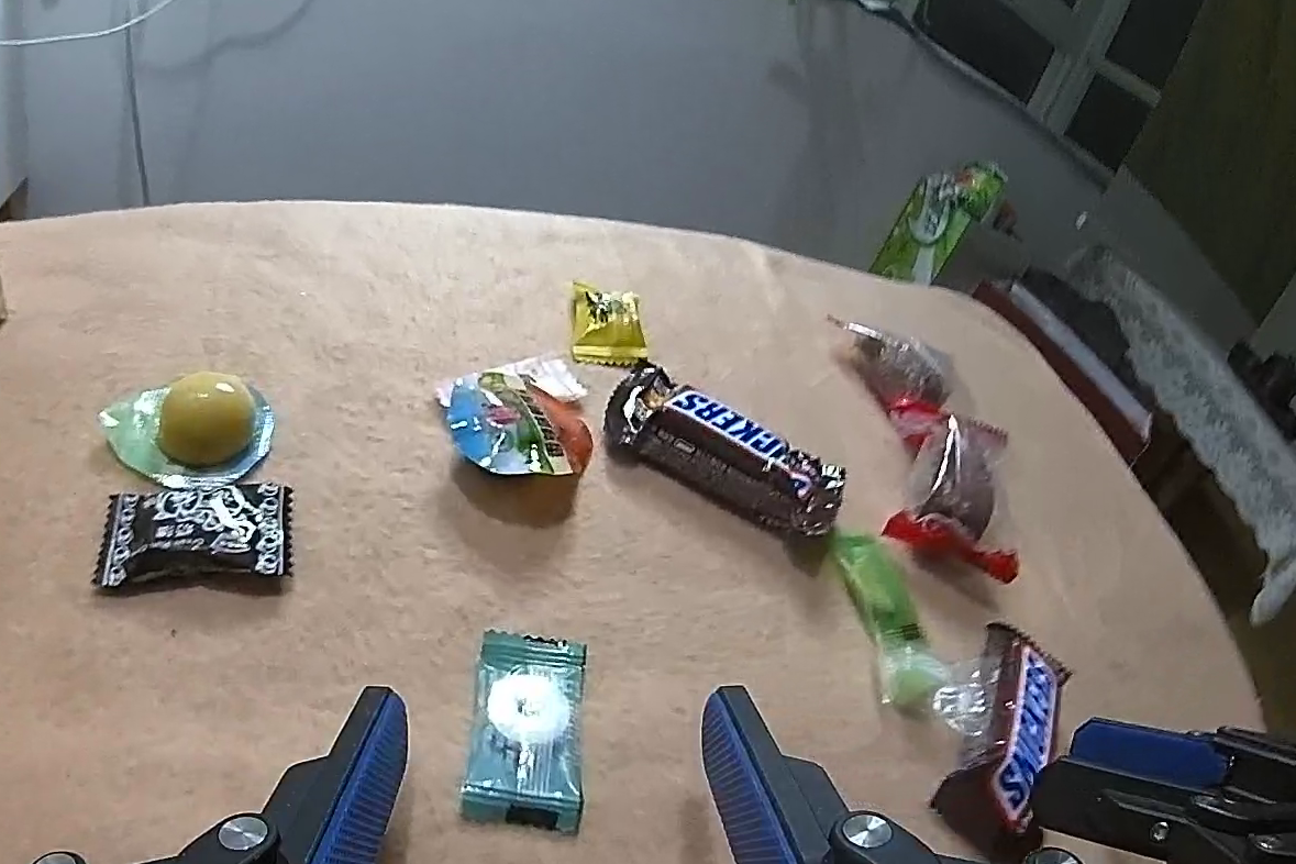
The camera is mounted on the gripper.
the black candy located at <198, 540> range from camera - 140 mm
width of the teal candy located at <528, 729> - 24 mm
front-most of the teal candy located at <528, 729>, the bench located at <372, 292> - the teal candy
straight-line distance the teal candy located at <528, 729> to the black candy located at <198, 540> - 86 mm
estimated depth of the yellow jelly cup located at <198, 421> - 158 mm
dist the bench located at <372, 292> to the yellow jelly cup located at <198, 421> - 96 mm
